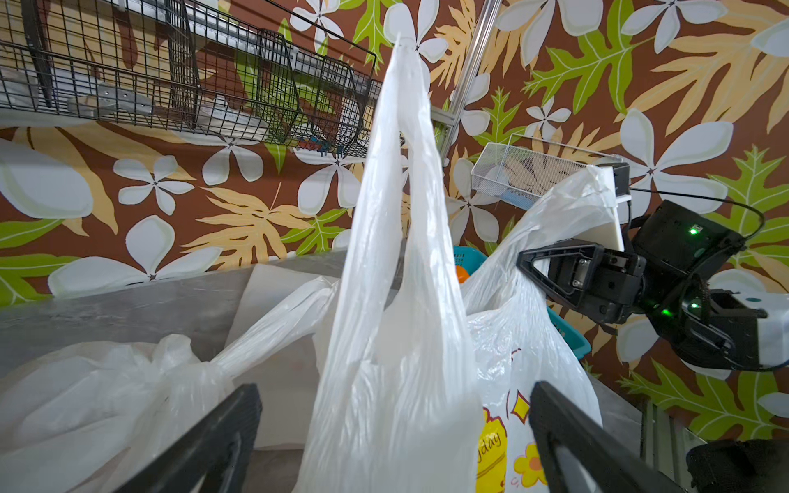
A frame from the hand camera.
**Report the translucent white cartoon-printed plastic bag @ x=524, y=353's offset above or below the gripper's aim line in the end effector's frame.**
down 105 mm

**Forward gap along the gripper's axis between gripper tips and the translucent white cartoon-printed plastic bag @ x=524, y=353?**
116 mm

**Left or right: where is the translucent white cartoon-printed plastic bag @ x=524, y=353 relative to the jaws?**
right

